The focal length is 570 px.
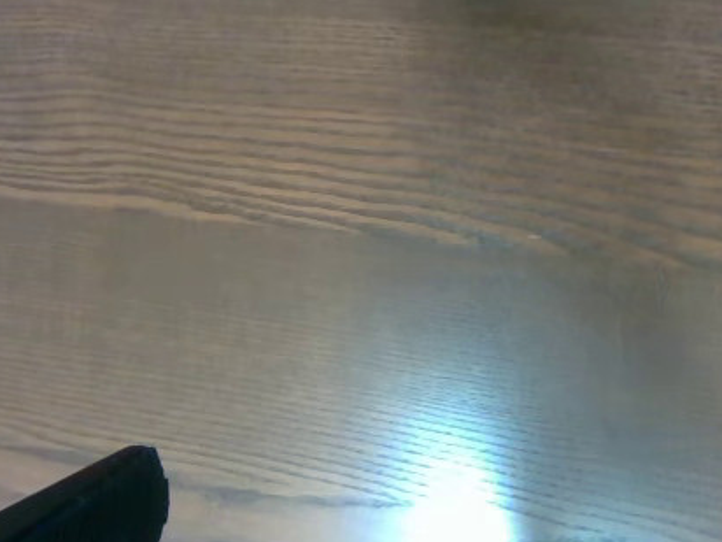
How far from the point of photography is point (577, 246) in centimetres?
35.7

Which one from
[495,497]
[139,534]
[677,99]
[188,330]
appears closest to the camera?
[139,534]

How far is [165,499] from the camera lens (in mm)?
102

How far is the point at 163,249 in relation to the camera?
426 mm

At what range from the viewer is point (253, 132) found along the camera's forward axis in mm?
408

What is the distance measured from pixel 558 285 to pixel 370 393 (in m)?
0.15

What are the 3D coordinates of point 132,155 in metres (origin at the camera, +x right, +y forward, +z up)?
(-0.161, 0.430, 0.083)

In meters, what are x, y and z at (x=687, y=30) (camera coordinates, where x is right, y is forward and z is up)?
(0.206, 0.337, 0.152)

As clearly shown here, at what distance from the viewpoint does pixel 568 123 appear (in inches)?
14.02

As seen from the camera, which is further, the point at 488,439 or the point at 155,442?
the point at 155,442

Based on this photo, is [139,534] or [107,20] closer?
[139,534]

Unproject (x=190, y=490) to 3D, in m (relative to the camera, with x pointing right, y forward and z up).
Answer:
(-0.123, 0.428, -0.159)

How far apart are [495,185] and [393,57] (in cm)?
11.0

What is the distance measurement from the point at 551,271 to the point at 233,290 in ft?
0.72

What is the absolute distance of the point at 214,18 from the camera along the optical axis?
412 mm

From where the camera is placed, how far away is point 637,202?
0.35 m

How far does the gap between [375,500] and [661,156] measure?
0.982 ft

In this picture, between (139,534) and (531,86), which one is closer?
(139,534)

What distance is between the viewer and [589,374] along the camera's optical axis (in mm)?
357

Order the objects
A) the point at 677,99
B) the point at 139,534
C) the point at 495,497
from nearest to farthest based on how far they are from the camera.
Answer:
the point at 139,534, the point at 677,99, the point at 495,497

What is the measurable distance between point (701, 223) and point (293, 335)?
0.28m

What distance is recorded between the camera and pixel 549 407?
364 millimetres

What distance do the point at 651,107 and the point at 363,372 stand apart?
257 mm
